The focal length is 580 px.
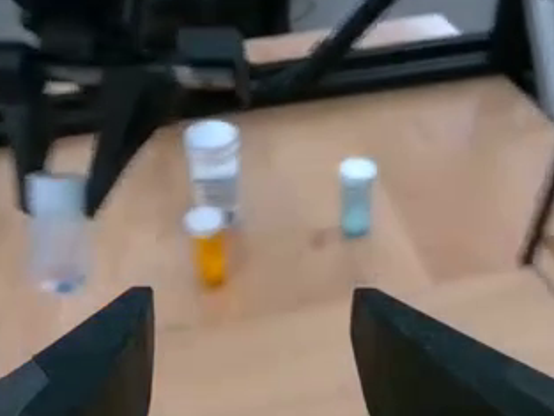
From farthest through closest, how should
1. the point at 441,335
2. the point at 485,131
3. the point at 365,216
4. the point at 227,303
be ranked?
the point at 485,131, the point at 365,216, the point at 227,303, the point at 441,335

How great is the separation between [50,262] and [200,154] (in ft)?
0.596

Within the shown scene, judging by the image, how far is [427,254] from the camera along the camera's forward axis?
0.464 meters

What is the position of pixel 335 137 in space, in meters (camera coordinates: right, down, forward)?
(0.056, -0.071, 0.595)

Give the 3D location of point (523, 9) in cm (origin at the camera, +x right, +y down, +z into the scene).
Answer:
(24.9, -20.3, 62.9)

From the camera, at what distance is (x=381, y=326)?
3.67 inches

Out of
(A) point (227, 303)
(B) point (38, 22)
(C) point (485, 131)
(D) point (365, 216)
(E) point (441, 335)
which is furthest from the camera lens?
(C) point (485, 131)

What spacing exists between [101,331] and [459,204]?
46.3 cm

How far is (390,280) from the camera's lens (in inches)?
17.47

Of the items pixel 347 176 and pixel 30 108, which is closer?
pixel 30 108

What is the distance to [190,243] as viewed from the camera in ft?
1.578

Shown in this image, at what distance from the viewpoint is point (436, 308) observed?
36.3 cm

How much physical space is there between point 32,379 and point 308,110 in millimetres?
590

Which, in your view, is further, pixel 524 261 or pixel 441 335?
pixel 524 261

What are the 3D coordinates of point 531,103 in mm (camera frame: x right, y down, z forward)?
(257, -107, 628)

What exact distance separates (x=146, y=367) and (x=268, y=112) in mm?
562

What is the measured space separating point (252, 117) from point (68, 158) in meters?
0.204

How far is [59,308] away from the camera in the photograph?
0.427m

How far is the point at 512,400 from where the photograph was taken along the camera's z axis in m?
0.067

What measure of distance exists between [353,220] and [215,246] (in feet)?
0.399

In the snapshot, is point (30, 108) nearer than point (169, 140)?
Yes

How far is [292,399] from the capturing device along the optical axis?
1.037ft

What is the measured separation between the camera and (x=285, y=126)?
2.026ft
